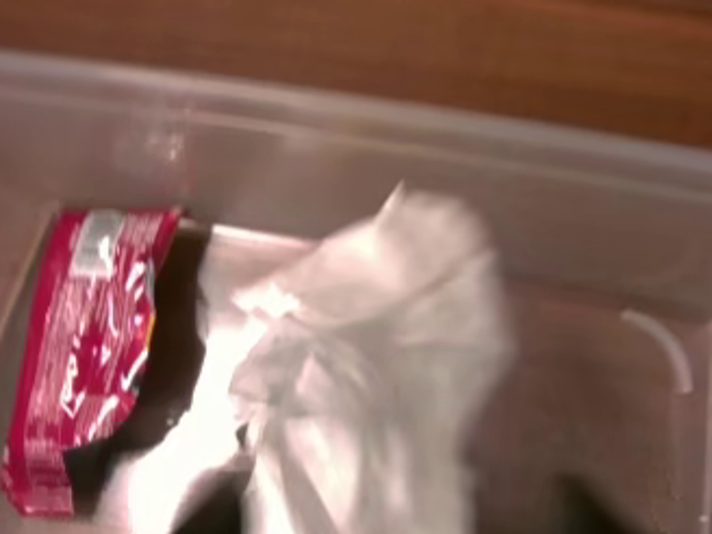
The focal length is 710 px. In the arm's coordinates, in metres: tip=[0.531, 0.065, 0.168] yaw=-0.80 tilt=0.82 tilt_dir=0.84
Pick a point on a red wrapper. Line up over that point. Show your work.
Red wrapper: pixel (92, 376)
Going straight down, the gripper lands at: (436, 517)
Offset right in the picture ≈ -0.123 m
Offset up in the picture ≈ 0.046 m
Picture right, in the arm's axes = (cos(yaw), sin(yaw)) = (cos(-0.80), sin(-0.80)) = (0.697, -0.717)
Picture up, in the arm's axes = (-sin(yaw), cos(yaw)) = (0.717, 0.697)
Move = offset right × picture right + offset up × picture up = -0.123 × (0.697, -0.717) + 0.046 × (0.717, 0.697) = (-0.053, 0.120) m
Target = tip + move = (0.531, 0.065) + (-0.053, 0.120) = (0.478, 0.185) m
Length of the move = √((-0.053)² + 0.120²) = 0.131 m
Lined up before the move (within 0.02 m)? 0.131 ≥ 0.02, so no
